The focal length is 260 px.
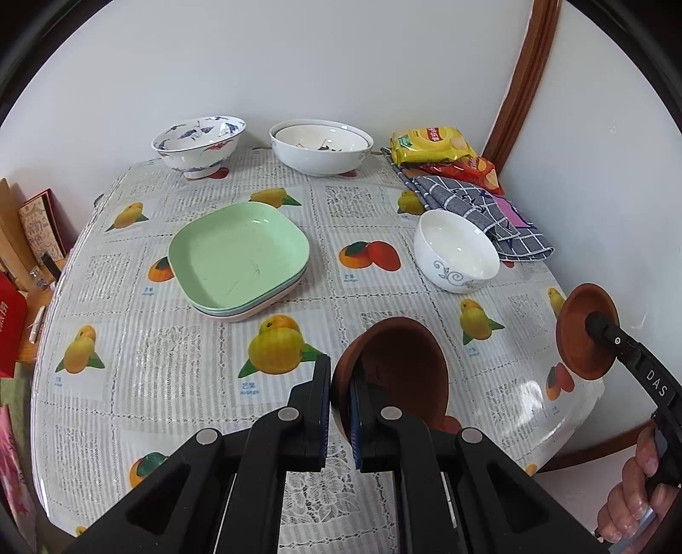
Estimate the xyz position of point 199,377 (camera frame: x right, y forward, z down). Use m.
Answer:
(-0.128, 0.212, 0.075)

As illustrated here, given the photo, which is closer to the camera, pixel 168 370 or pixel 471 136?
pixel 168 370

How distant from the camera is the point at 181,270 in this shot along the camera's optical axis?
9.60 inches

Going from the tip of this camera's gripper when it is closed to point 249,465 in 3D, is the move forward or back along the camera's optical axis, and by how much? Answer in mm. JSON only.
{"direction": "back", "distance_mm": 78}

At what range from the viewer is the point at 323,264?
0.316 meters

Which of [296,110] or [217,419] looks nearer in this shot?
[217,419]

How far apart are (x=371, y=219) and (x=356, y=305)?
16.3cm

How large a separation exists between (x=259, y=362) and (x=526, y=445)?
0.319 meters

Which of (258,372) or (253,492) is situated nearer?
(253,492)

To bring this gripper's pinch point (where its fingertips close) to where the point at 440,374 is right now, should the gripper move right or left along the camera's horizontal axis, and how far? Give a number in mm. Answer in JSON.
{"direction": "right", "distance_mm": 52}

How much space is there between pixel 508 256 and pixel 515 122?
0.474 meters

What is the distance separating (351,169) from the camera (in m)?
0.425

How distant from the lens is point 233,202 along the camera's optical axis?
1.154ft

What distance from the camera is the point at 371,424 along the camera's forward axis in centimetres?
7.1

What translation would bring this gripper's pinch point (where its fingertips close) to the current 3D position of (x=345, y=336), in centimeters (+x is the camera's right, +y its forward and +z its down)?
(0.9, 13.5, 0.5)

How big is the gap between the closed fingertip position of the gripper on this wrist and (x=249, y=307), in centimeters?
12.8

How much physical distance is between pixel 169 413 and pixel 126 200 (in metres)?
0.392

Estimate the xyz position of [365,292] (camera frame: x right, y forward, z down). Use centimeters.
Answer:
(3.3, 30.2, -0.4)

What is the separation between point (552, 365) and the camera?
284 mm

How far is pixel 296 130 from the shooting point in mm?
463

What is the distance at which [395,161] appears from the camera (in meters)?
0.494

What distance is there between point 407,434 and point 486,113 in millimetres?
818

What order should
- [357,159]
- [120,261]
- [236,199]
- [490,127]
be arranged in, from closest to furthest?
[120,261]
[236,199]
[357,159]
[490,127]

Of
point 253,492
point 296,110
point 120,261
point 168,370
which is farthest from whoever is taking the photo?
point 296,110

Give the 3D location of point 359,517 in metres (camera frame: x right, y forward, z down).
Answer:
(0.019, 0.163, 0.187)

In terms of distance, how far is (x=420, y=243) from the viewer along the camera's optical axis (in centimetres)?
29.5

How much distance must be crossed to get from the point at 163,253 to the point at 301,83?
43.7 cm
